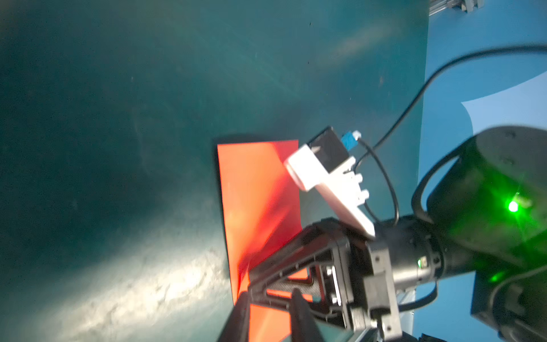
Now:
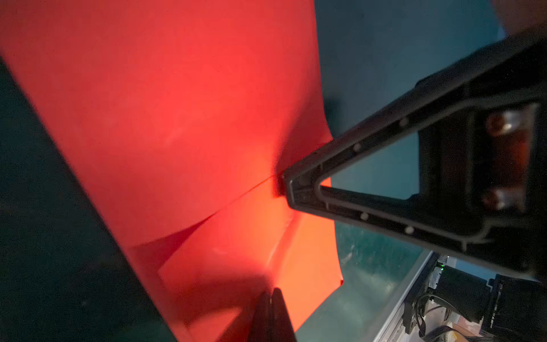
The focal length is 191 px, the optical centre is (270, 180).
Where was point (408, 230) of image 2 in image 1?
moved
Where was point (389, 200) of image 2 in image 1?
moved
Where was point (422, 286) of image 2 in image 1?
[369, 337]
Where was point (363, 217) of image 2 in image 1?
moved
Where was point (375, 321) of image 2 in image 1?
out of view
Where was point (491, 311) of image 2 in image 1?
out of view
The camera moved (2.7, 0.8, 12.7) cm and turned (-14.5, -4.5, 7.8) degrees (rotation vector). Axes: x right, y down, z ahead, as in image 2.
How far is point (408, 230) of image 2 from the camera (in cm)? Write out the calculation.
Same point in image 1: it moved, so can't triangulate
Estimated depth ≈ 7.0 cm
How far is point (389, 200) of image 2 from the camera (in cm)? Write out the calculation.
Same point in image 1: it moved, so can't triangulate
Estimated depth ≈ 7.5 cm
